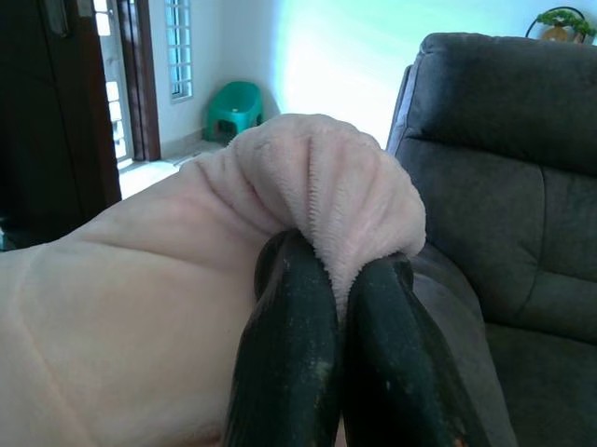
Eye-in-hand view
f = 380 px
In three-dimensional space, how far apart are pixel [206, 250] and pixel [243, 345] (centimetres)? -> 5.5cm
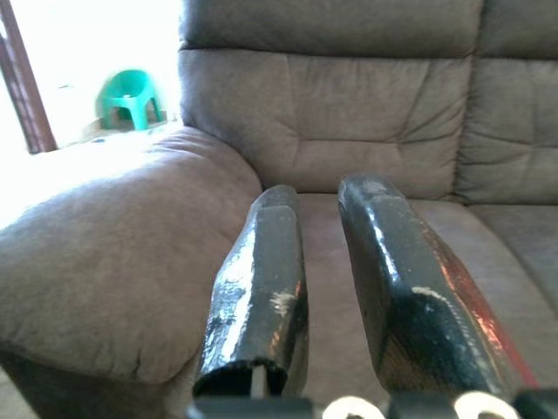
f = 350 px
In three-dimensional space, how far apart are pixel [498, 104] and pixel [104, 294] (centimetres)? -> 86.3cm
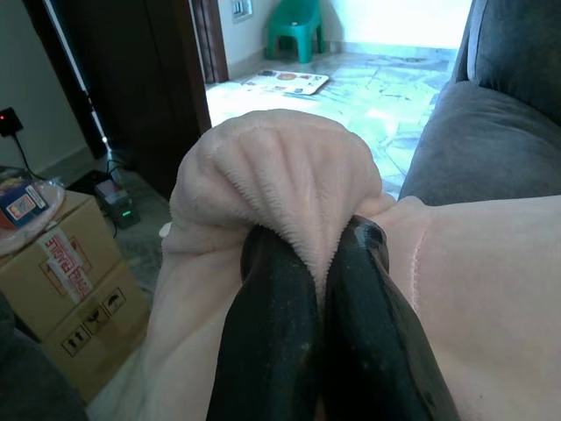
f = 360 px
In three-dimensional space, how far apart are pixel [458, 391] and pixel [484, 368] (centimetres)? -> 1.0cm
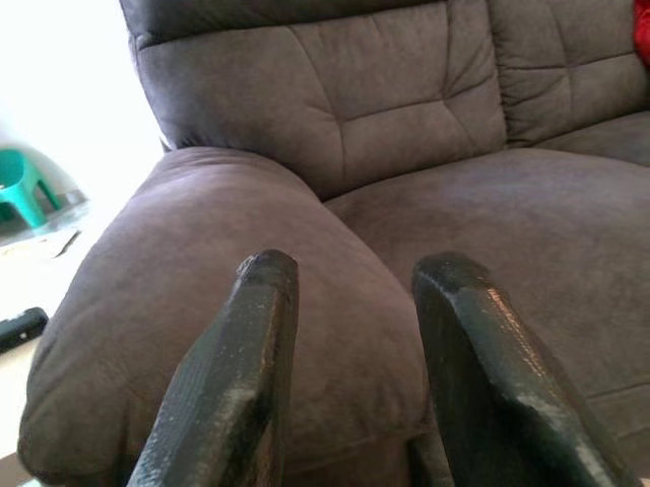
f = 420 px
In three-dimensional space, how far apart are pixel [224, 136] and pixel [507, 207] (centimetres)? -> 45.7cm
